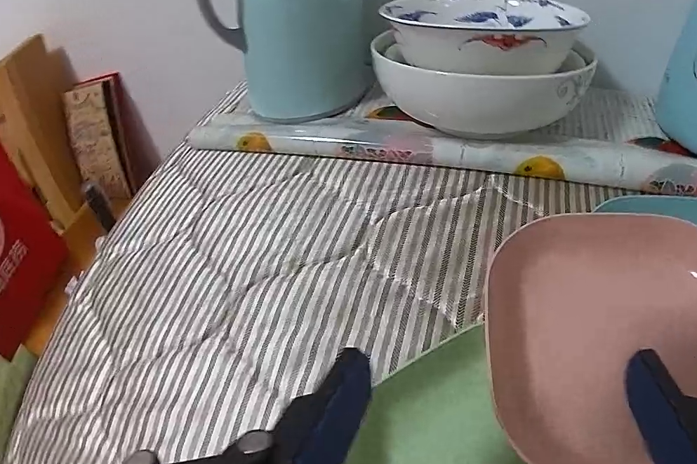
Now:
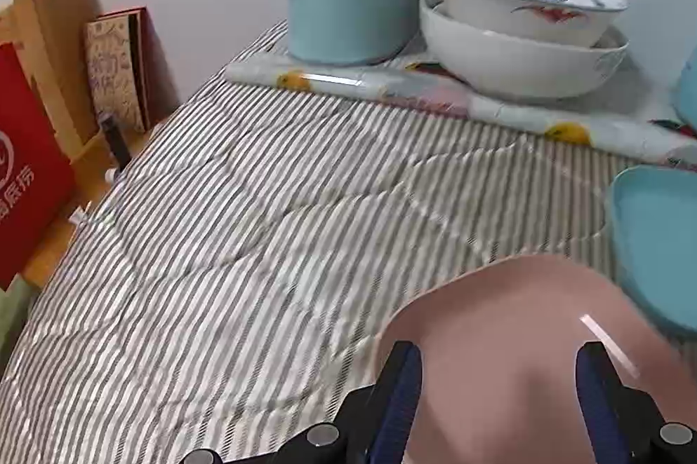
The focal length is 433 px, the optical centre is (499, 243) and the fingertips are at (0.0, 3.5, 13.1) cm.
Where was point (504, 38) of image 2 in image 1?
[455, 75]
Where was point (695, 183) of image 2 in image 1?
[680, 205]
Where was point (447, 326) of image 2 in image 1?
[406, 401]
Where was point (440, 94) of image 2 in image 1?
[401, 141]
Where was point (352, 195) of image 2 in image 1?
[313, 262]
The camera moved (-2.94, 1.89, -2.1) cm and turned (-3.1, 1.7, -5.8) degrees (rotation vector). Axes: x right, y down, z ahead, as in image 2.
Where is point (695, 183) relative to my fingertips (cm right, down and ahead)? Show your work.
Match in image 1: (680, 205)
Lens distortion: too large to triangulate
Depth ≈ 31.9 cm
Right of the camera ≈ 15.7 cm
Down from the camera ≈ -4.9 cm
From the fingertips = (right, down, depth) - fingertips = (15.7, -4.9, 31.9) - (0.0, 3.5, 13.1) = (15.7, -8.4, 18.8) cm
Between the fingers? no
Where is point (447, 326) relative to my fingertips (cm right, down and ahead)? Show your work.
Match in image 1: (406, 401)
Lens distortion: too large to triangulate
Depth ≈ 21.7 cm
Right of the camera = (x - centre x) · depth / focal length = (447 - 499) · 21.7 / 433 = -2.6 cm
Down from the camera = (y - centre y) · depth / focal length = (326 - 243) · 21.7 / 433 = 4.2 cm
From the fingertips = (right, down, depth) - fingertips = (-2.6, 4.2, 21.7) - (0.0, 3.5, 13.1) = (-2.6, 0.7, 8.6) cm
Between the fingers? no
